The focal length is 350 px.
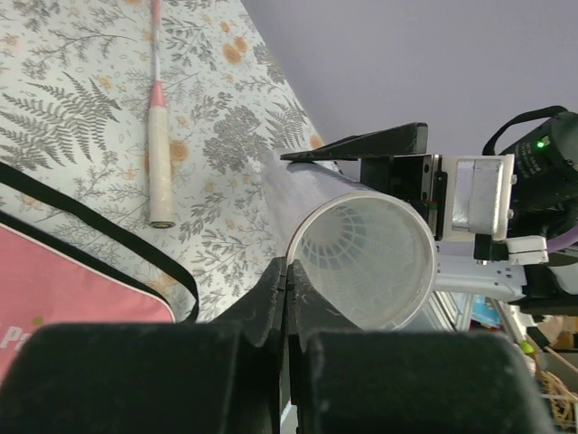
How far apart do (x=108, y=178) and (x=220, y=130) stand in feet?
0.660

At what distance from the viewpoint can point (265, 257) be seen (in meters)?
0.559

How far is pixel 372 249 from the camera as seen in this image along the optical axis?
0.618 feet

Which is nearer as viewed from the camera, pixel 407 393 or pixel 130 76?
pixel 407 393

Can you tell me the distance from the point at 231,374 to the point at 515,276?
0.580 m

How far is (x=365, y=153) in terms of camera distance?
271mm

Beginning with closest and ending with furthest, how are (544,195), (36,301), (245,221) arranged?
(544,195), (36,301), (245,221)

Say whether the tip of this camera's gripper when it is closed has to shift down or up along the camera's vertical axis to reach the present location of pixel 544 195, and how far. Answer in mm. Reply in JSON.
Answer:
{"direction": "up", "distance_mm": 37}

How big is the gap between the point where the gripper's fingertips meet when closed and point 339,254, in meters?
0.060

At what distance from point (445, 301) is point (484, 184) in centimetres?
91.0

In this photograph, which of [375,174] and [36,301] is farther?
[36,301]

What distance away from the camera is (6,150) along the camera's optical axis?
13.81 inches

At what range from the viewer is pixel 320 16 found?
682 millimetres

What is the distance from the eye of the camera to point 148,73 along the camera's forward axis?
0.490m

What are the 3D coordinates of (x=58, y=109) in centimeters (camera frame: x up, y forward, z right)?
(12.5, 39.4, -26.3)

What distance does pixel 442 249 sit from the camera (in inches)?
30.99

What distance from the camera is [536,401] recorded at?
30 mm

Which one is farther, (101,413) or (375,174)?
(375,174)

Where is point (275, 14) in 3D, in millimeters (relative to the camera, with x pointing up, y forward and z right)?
(422, 718, -31)

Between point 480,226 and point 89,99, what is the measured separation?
1.453ft

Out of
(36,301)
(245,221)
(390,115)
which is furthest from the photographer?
(390,115)

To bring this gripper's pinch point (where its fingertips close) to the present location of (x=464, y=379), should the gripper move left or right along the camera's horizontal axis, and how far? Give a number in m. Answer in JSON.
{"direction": "right", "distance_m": 0.017}

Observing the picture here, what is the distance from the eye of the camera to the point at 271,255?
56.9cm

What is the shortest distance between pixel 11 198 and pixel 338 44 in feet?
1.986

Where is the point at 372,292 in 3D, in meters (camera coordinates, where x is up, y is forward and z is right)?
(-0.037, 0.180, 0.042)

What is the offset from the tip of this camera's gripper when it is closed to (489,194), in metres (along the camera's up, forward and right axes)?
(0.033, 0.043, 0.111)

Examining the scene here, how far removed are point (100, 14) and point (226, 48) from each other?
211mm
